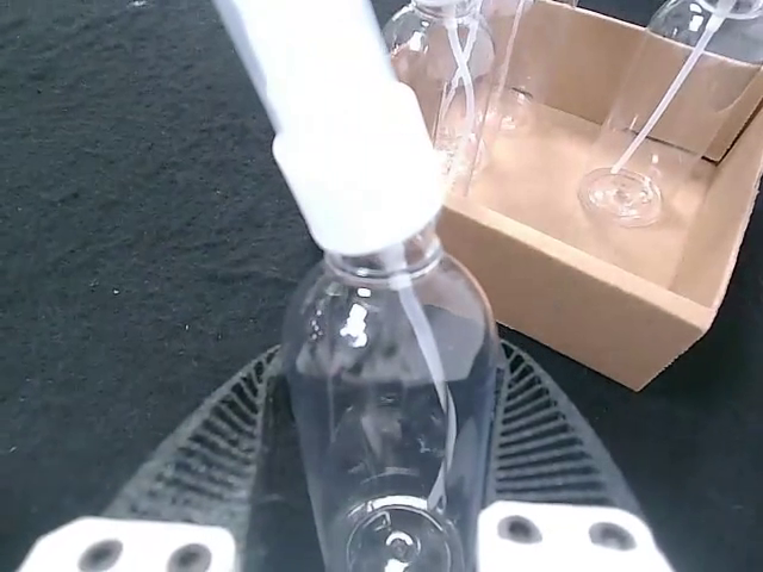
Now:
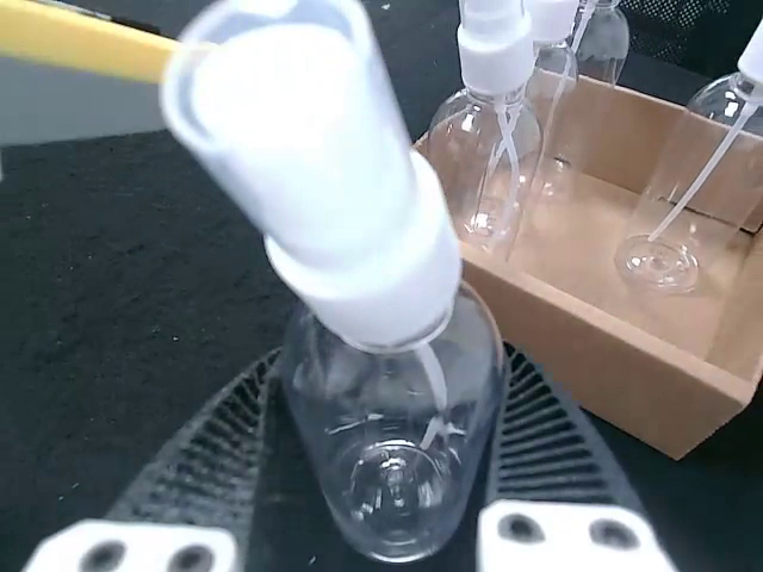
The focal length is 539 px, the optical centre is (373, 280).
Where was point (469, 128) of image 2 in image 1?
[417, 47]
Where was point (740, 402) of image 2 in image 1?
[700, 328]
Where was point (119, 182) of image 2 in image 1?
[50, 129]
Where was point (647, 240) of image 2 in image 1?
[610, 172]
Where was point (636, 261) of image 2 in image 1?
[599, 194]
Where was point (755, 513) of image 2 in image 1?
[716, 440]
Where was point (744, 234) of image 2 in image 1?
[707, 163]
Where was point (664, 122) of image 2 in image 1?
[626, 46]
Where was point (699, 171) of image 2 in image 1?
[661, 95]
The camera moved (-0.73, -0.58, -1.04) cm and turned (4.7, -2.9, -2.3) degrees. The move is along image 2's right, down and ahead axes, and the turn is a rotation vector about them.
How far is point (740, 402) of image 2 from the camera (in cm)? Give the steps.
In image 1: (700, 328)
Lens distortion: small
With the camera's turn undone = (700, 328) rotated by (-4.7, 2.9, 2.3) degrees = (740, 390)
Shift in y = 390 - 402 = -12 px
Pixels from centre = 390 - 280 = 110 px
Depth = (focal length * move down - pixels from centre * move ahead) / shift = (539 * (-0.58) - 110 * (-1.04)) / (-12) = (-312.62 - (-114.4)) / (-12) = -198.22 / (-12) = 16.5 cm
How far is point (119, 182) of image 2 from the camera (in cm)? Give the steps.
In image 1: (50, 129)
Lens distortion: small
With the camera's turn undone = (50, 129) rotated by (-4.7, 2.9, 2.3) degrees = (97, 168)
Shift in x = 97 - 119 = -22 px
Pixels from centre = 97 - 373 = -276 px
Depth = (focal length * move right - pixels from centre * move ahead) / shift = (539 * (-0.73) - (-276) * (-1.04)) / (-22) = (-393.47 - 287.04) / (-22) = -680.51 / (-22) = 30.9 cm
